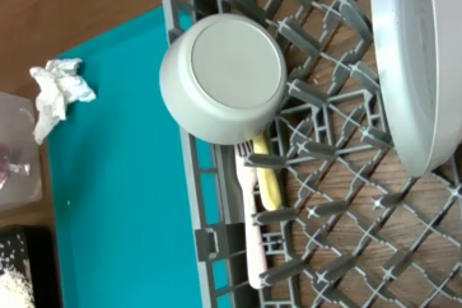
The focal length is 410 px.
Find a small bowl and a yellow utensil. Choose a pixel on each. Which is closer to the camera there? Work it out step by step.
Small bowl: at (223, 70), depth ≈ 34.9 cm
Yellow utensil: at (267, 178), depth ≈ 40.9 cm
Comparison: 34.9 < 40.9
Closer to the camera: small bowl
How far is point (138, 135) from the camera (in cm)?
54.1
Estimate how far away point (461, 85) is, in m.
0.199
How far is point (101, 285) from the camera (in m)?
0.578
